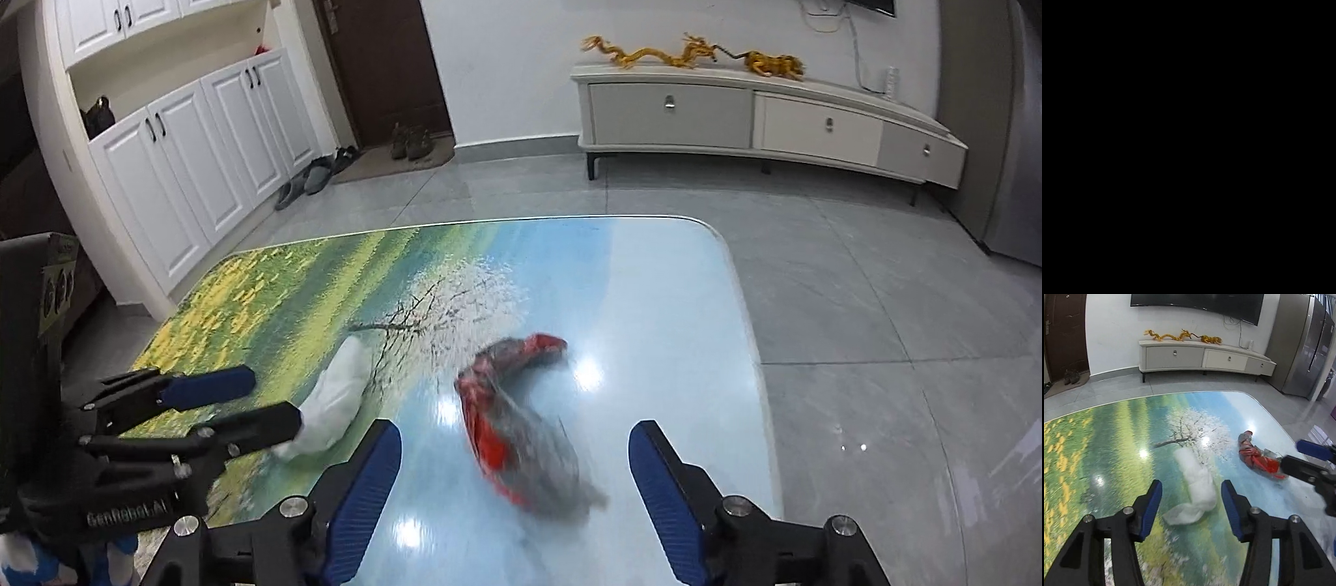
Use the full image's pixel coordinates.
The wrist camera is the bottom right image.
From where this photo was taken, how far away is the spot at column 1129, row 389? 120.9 cm.
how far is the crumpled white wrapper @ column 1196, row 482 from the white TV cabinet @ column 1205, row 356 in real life 151.2 cm.
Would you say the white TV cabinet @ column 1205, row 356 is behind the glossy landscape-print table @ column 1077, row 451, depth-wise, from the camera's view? Yes.
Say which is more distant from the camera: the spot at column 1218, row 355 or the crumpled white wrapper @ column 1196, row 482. The spot at column 1218, row 355.
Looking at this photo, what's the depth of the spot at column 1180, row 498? 14.5 cm.
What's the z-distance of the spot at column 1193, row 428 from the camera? 22.0 cm.
